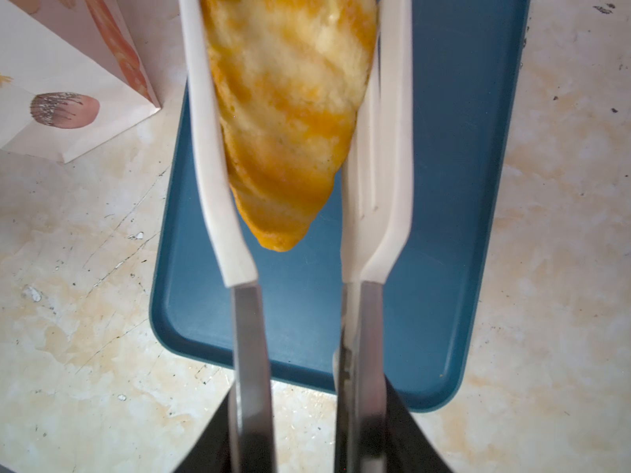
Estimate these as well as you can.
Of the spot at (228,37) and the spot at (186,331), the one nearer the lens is the spot at (228,37).
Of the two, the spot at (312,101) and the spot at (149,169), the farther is the spot at (149,169).
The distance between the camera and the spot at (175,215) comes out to 9.2 in.
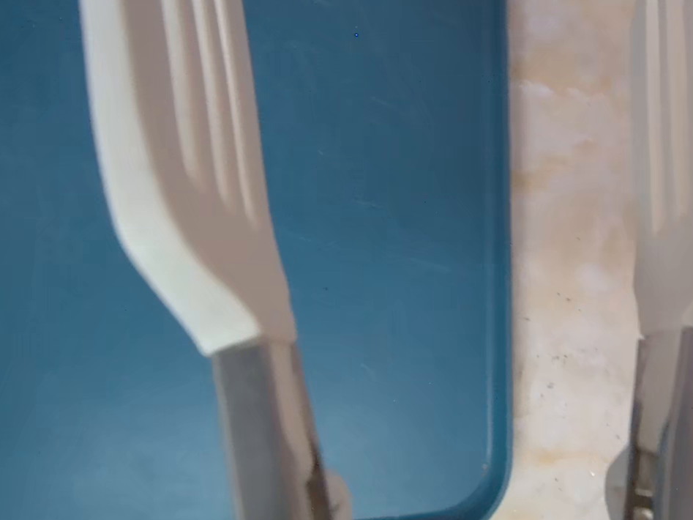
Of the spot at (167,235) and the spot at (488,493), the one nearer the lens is the spot at (167,235).
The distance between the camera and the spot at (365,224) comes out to 9.0 in.
